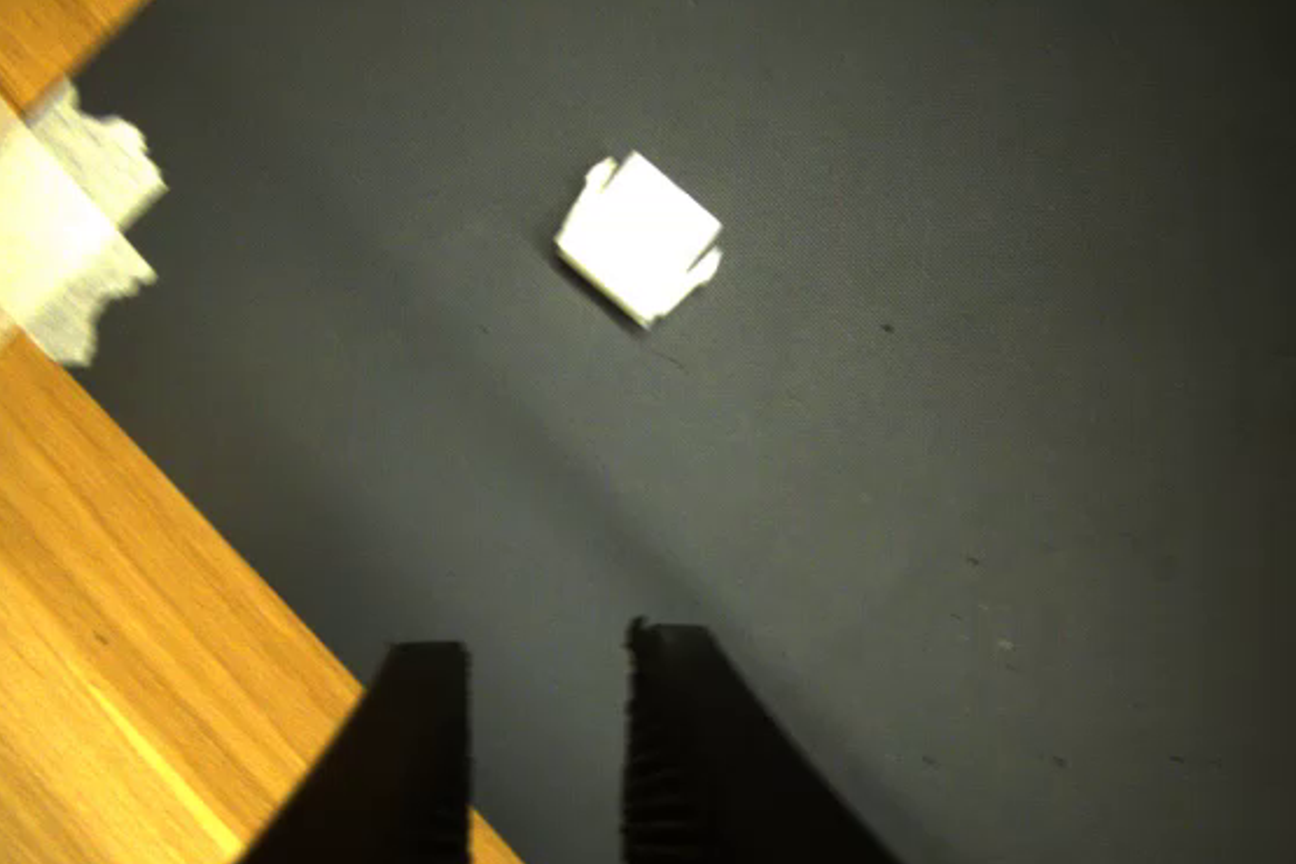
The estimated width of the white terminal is 1 in.
